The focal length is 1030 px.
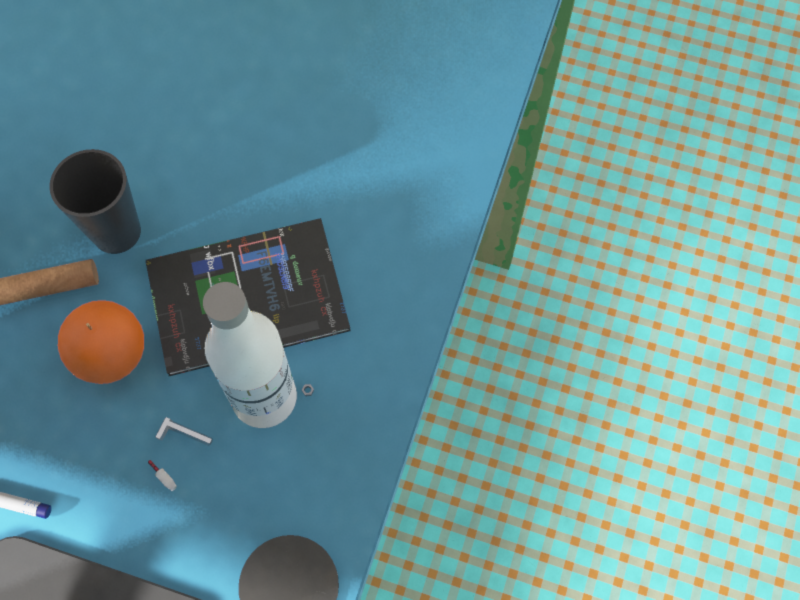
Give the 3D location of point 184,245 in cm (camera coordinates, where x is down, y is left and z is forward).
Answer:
(-5.3, 21.0, 100.6)

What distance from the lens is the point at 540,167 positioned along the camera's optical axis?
2016mm

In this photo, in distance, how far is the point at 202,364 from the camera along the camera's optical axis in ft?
3.12

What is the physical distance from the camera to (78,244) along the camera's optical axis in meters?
1.01

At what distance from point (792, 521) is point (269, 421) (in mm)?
1177

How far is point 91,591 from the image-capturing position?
2.863 feet

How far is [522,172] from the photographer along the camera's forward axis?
160.0cm

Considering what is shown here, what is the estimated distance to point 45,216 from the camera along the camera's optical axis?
3.338 ft

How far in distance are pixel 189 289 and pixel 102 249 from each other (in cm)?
9.7

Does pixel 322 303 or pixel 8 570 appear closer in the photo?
pixel 8 570

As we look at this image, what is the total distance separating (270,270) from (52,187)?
8.26 inches

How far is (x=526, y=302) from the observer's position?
1909 millimetres

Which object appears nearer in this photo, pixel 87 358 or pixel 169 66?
pixel 87 358

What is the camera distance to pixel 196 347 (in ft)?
3.14

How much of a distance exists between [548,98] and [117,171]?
0.67 meters

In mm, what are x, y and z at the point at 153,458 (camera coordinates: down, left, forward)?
(142, 221, 926)

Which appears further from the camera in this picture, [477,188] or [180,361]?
[477,188]
